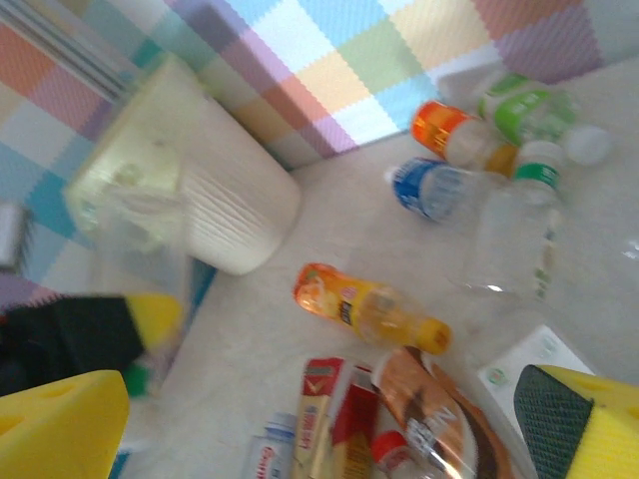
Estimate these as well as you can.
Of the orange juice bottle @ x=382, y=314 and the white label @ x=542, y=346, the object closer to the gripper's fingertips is the white label.
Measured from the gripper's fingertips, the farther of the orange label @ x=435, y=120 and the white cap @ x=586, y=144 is the orange label.
